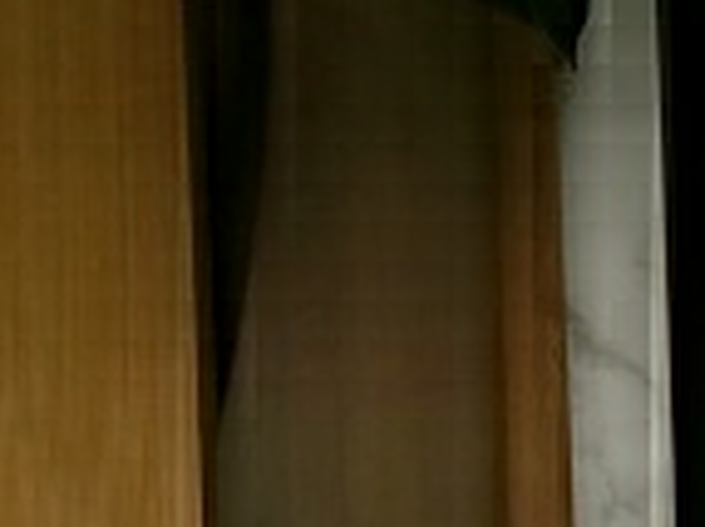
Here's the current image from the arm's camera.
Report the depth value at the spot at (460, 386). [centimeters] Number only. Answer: 22.0
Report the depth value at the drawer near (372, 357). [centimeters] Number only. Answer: 18.9
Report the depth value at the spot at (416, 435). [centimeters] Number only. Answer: 20.1
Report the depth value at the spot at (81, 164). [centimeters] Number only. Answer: 14.4
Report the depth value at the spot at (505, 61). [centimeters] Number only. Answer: 24.5
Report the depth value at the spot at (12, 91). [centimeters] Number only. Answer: 14.7
